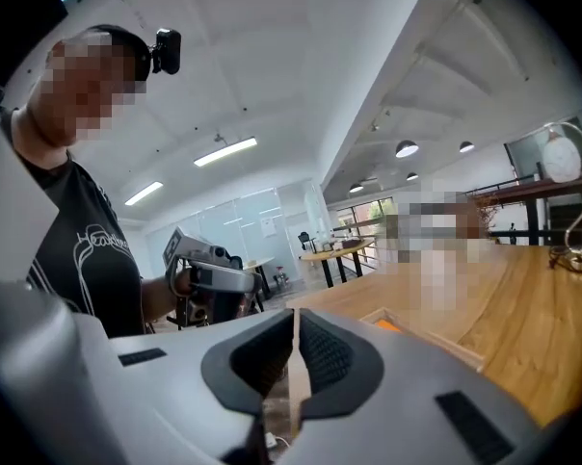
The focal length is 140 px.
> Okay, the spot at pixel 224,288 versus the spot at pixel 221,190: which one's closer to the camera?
The spot at pixel 224,288.
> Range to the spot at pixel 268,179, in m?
3.91 m.
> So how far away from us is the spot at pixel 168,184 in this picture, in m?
3.73 m.
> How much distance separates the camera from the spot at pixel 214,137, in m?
2.96 m.
